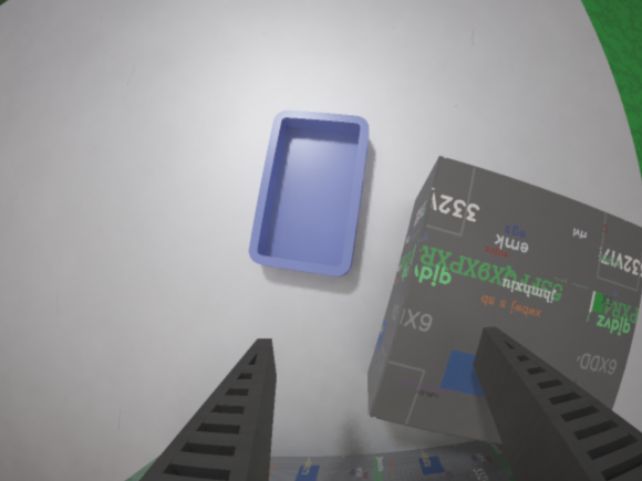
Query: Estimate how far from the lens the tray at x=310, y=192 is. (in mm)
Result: Its depth is about 215 mm.
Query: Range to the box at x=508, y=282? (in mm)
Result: 126 mm.
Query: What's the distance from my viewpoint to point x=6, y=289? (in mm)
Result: That's 242 mm.
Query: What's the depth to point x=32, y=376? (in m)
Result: 0.227 m from the camera.
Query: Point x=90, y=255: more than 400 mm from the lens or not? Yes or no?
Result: No
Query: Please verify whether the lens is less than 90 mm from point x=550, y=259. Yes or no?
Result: No
